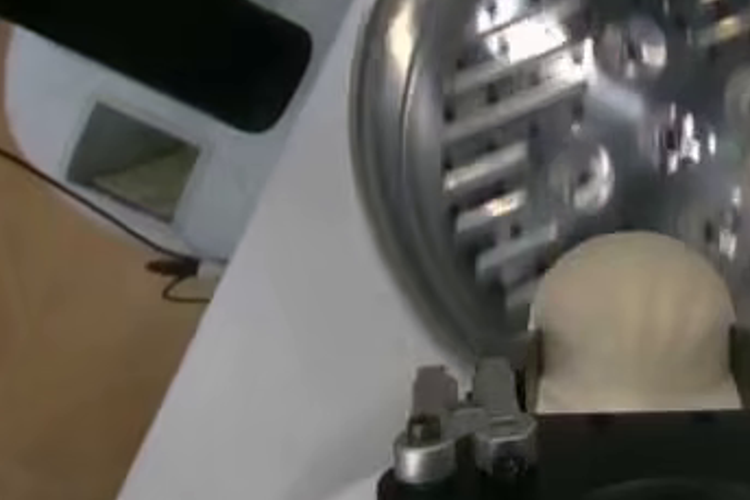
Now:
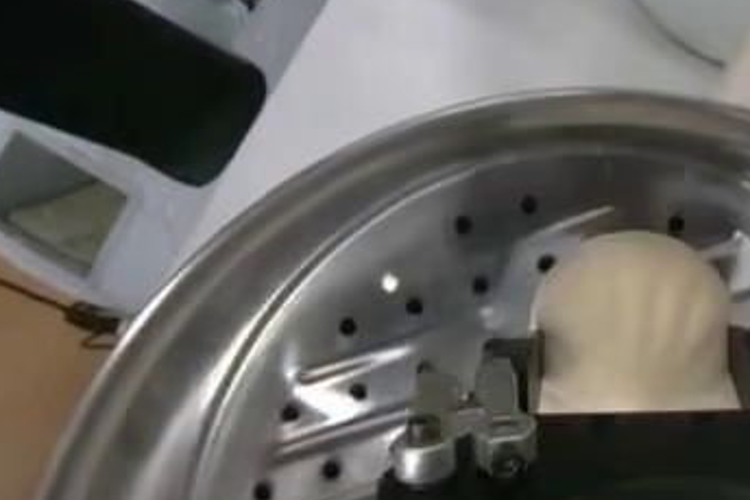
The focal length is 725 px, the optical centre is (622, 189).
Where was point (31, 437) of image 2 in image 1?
[116, 397]
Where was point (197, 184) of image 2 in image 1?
[256, 130]
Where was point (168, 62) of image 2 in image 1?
[233, 20]
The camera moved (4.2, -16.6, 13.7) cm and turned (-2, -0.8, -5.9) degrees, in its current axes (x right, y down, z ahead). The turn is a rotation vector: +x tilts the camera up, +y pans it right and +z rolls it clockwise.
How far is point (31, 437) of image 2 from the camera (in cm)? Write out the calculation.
In image 1: (116, 397)
Lens distortion: small
Without the rotation = (116, 397) rotated by (2, 0.8, 5.9) degrees = (118, 317)
Shift in y = 317 - 437 = -120 px
Pixels from centre = 317 - 189 = 128 px
Depth = (focal length · move down - pixels from centre · move ahead) / shift = (725 · (-16.6) - 128 · 13.7) / (-120) = (-12035 - 1753.6) / (-120) = -13788.6 / (-120) = 114.9 cm
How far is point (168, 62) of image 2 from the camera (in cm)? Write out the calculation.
In image 1: (233, 20)
Lens distortion: small
Without the rotation = (233, 20) rotated by (2, 0.8, 5.9) degrees = (263, -44)
Shift in y = -44 - 62 = -106 px
Pixels from centre = -44 - 189 = -233 px
Depth = (focal length · move down - pixels from centre · move ahead) / shift = (725 · (-16.6) - (-233) · 13.7) / (-106) = (-12035 - (-3192.1)) / (-106) = -8842.9 / (-106) = 83.4 cm
